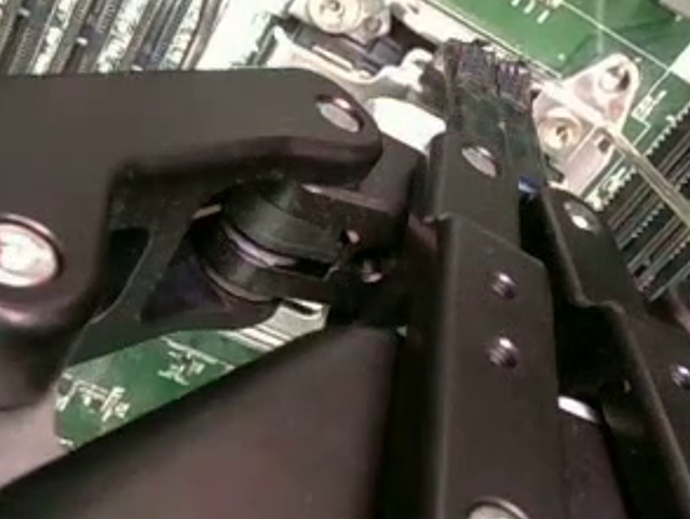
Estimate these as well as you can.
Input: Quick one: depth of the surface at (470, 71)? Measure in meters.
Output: around 0.157 m
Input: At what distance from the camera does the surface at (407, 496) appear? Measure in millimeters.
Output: around 71 mm
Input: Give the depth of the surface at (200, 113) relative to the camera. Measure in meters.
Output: around 0.103 m
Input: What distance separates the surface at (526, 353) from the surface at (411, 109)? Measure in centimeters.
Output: around 6.8 cm
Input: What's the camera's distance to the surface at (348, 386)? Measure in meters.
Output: around 0.085 m
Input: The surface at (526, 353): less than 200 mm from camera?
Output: yes
